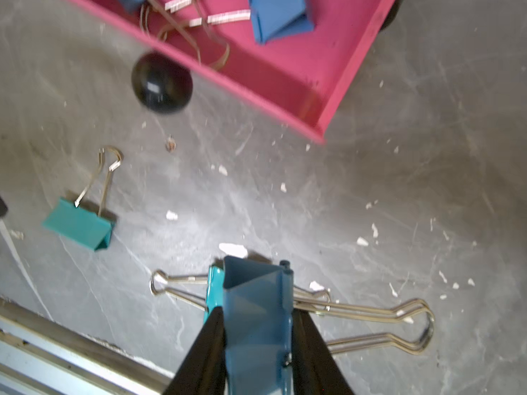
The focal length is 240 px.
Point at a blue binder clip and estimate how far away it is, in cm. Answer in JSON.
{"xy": [258, 284], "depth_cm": 8.4}
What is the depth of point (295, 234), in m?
0.210
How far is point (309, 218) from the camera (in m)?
0.209
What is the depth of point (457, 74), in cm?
19.7
